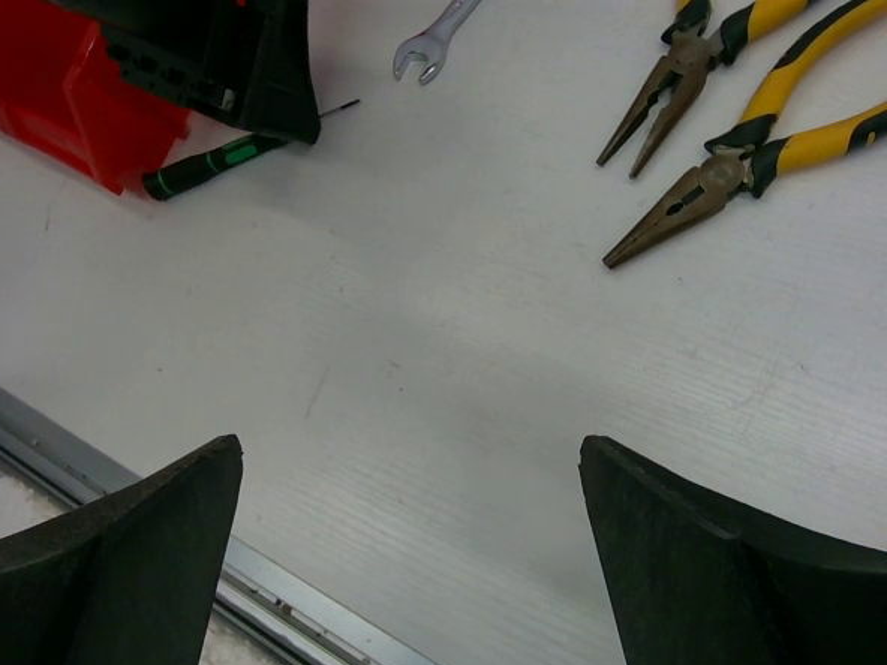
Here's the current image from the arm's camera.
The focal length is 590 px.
To approach the wrench at x=429, y=45 from the side facing the screwdriver at x=183, y=175, do I come in from the right or left, in the camera view? left
Split the photo with one vertical cut so the screwdriver at x=183, y=175 and the wrench at x=429, y=45 land in different parts: is the screwdriver at x=183, y=175 in the right or left part? left
